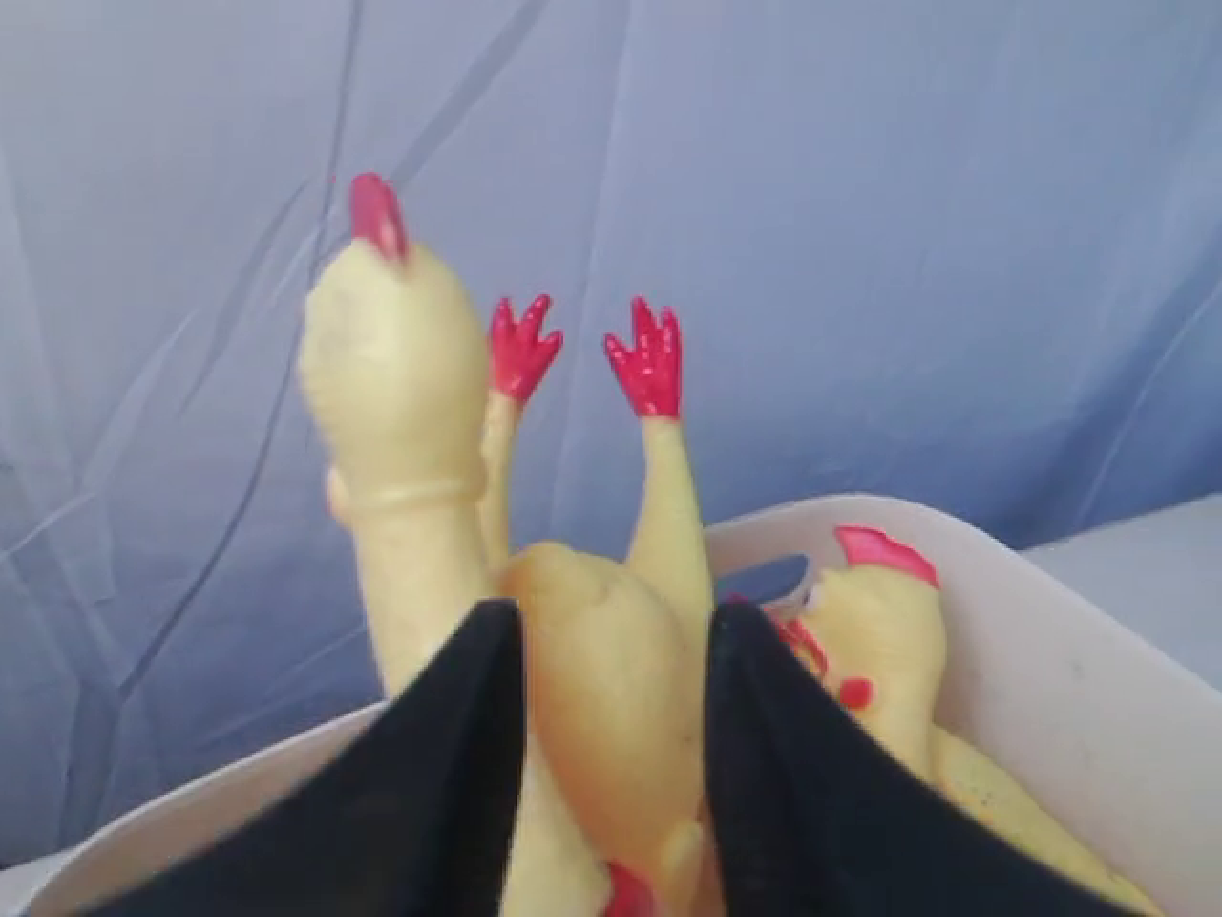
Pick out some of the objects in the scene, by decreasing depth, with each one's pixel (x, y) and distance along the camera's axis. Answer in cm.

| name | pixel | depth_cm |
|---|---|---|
| yellow rubber chicken | [873, 633] | 34.7 |
| yellow rubber chicken | [615, 652] | 22.7 |
| yellow rubber chicken | [392, 363] | 17.7 |

